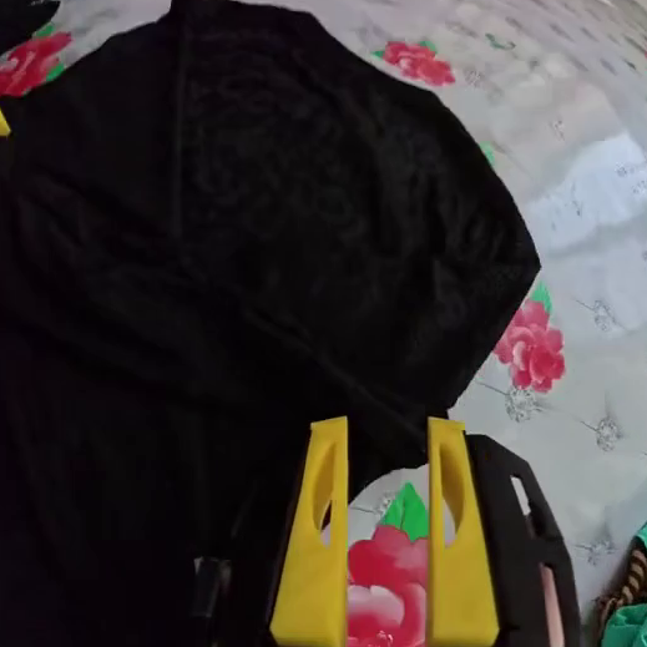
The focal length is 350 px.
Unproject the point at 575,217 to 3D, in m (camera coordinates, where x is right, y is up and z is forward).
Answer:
(0.236, 0.121, 0.287)

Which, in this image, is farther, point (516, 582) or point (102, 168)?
point (102, 168)

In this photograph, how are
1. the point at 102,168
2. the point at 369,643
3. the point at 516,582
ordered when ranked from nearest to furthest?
the point at 516,582, the point at 369,643, the point at 102,168

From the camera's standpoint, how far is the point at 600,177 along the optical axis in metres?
0.313

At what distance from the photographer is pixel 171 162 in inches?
9.36

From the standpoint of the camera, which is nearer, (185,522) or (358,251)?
(185,522)

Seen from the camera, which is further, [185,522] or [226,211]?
[226,211]

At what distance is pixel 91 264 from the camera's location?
0.702 feet

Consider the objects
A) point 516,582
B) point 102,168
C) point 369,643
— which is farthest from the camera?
point 102,168

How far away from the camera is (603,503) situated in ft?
0.716

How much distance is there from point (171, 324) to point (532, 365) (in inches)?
10.22

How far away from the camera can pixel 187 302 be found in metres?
0.216

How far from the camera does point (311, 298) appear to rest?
224mm

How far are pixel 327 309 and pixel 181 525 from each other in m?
0.164

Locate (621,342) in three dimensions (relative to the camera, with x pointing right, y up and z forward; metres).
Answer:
(0.283, 0.004, 0.261)

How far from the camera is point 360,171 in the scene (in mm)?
255

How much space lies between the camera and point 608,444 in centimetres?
23.3

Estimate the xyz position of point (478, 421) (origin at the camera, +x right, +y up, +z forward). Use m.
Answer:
(0.110, -0.066, 0.224)

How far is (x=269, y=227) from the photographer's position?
235 mm

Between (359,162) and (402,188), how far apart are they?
3.7 centimetres

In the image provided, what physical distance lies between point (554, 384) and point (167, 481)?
11.58 inches

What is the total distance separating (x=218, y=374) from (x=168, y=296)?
0.061 metres

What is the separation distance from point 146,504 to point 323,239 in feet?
0.670
